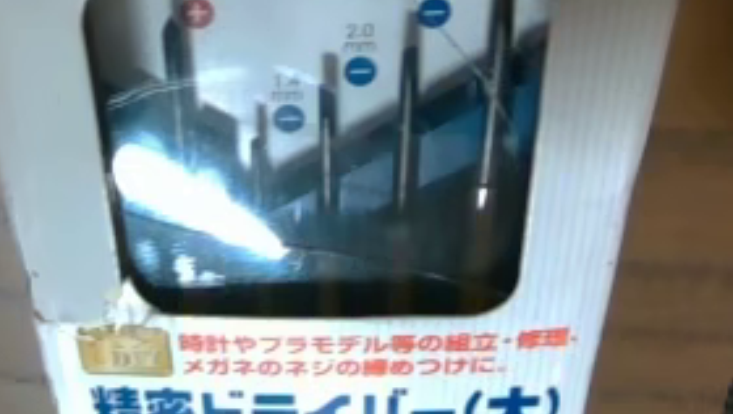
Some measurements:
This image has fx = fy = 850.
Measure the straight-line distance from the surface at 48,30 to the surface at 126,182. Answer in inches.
Close to 0.8 inches.
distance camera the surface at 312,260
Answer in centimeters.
Looks like 10.7 centimeters.
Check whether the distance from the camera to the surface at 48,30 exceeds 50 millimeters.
yes
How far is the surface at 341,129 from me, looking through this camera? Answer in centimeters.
Roughly 10.0 centimeters from the viewpoint.
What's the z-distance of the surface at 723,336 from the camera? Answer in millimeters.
Looks like 147 millimeters.
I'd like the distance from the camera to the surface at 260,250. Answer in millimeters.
Looks like 106 millimeters.
